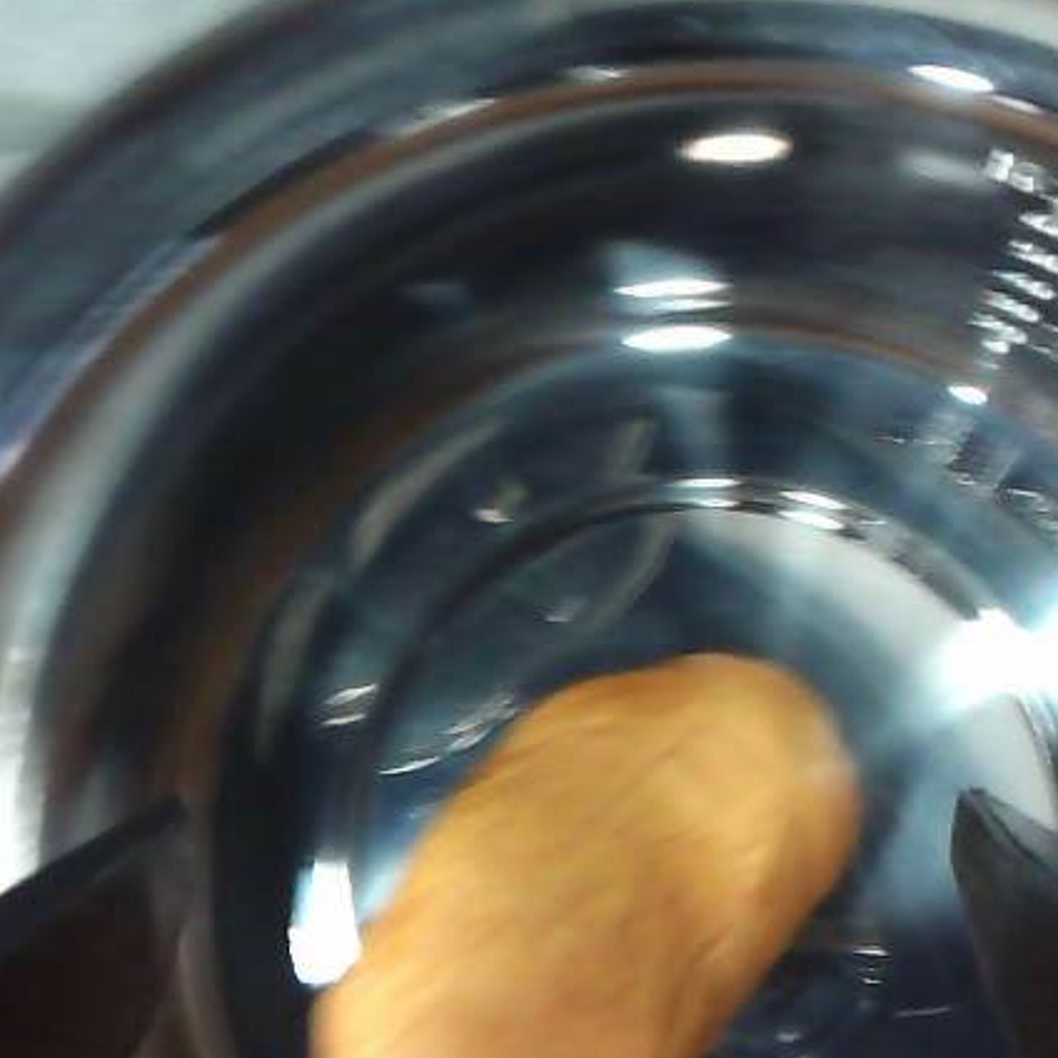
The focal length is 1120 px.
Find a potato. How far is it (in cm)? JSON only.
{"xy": [622, 869], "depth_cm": 14.2}
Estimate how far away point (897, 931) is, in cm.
19.9
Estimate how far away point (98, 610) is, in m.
0.175
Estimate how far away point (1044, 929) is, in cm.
10.4
